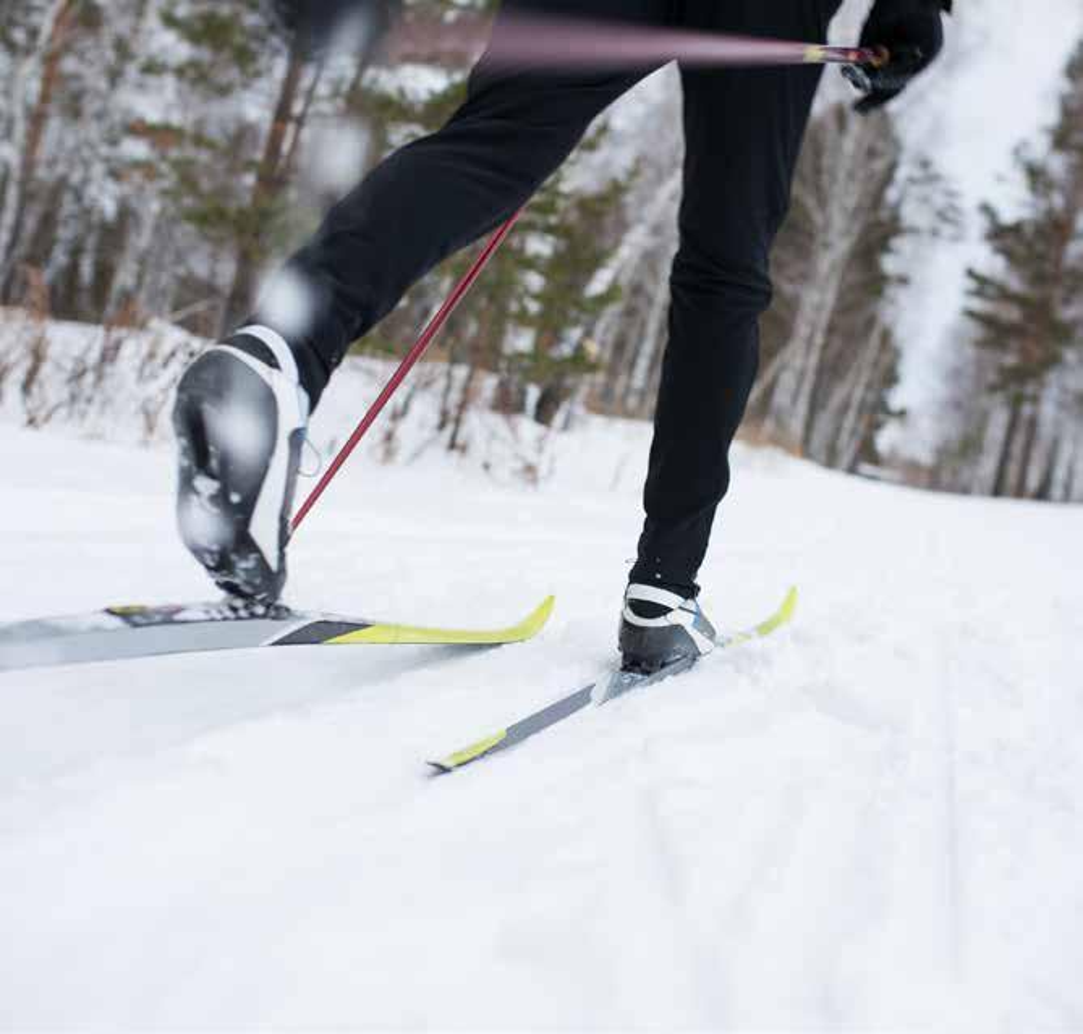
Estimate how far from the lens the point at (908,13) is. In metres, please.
1.77 metres.
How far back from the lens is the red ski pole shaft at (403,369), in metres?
1.83 metres.
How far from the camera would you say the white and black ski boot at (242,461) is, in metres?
1.27 metres.
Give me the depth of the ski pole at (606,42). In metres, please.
1.56 metres.
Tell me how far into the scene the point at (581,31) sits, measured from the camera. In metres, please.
1.56 metres.
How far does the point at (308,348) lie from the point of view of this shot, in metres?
1.35 metres.
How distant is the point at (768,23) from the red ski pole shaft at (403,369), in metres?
0.66 metres.
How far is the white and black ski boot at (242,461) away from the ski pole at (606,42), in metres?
0.70 metres.
